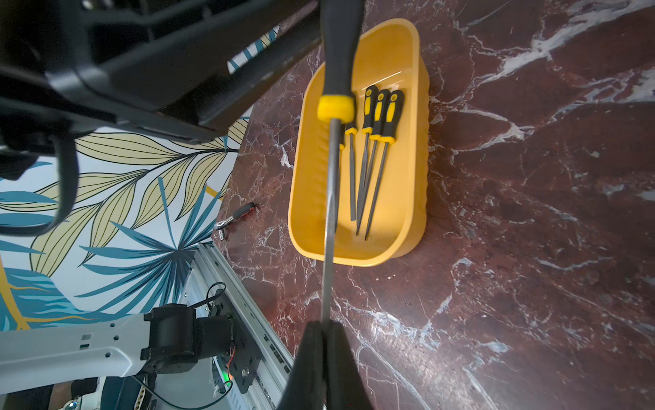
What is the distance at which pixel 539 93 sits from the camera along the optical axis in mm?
199

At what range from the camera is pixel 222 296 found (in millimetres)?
497

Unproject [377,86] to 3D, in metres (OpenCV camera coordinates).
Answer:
(0.077, -0.150, 0.319)

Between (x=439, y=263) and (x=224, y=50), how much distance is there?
236mm

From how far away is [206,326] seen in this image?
1.317ft

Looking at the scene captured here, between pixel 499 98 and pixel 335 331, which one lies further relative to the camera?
pixel 499 98

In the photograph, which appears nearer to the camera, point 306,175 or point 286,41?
point 286,41

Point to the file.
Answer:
[332, 177]

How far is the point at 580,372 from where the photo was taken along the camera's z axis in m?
0.154

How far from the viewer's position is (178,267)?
0.663m

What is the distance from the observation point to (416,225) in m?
0.204

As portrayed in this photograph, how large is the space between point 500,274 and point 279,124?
44.3 centimetres

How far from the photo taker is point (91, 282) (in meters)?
0.544

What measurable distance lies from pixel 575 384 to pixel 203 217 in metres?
0.730

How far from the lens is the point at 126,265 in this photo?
0.579m

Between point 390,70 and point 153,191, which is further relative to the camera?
point 153,191

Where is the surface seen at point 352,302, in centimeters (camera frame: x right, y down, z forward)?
(3.8, 11.6, 28.5)

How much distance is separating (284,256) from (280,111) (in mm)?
294
